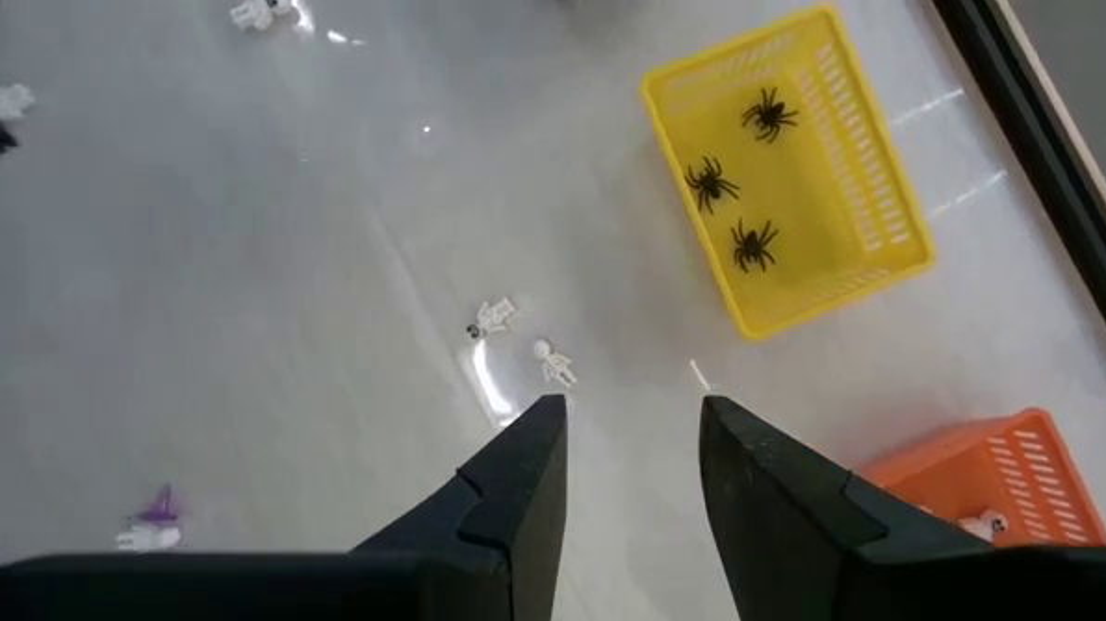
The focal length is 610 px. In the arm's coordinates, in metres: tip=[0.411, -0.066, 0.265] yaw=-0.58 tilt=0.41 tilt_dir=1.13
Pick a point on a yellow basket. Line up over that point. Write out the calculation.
Yellow basket: at (802, 162)
Where the gripper would land: (633, 378)
Offset right in the picture ≈ 0.103 m
Offset up in the picture ≈ 0.132 m
Picture right, in the arm's axes = (cos(yaw), sin(yaw)) = (cos(-0.58), sin(-0.58)) = (0.836, -0.548)
Picture up, in the arm's axes = (-sin(yaw), cos(yaw)) = (0.548, 0.836)
Move = offset right * picture right + offset up * picture up = 0.103 * (0.836, -0.548) + 0.132 * (0.548, 0.836) = (0.158, 0.054) m
Target = tip + move = (0.411, -0.066) + (0.158, 0.054) = (0.569, -0.012) m
Distance to move = sqrt(0.158^2 + 0.054^2) = 0.167 m
Lined up to begin with (within 0.02 m)? 0.167 >= 0.02, so no
